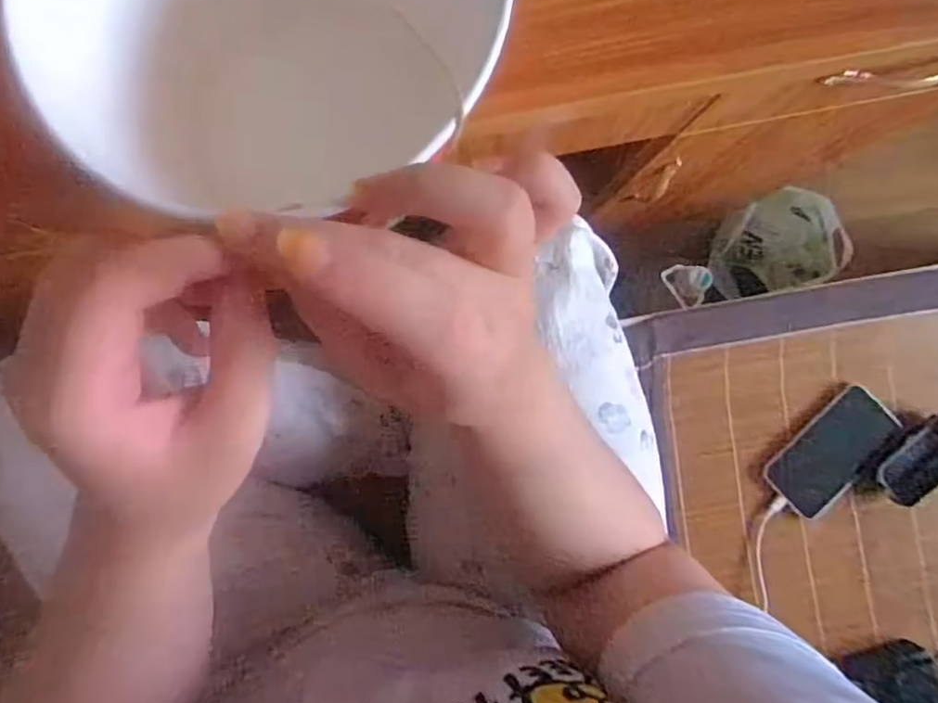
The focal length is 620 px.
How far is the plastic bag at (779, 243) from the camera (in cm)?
96.4
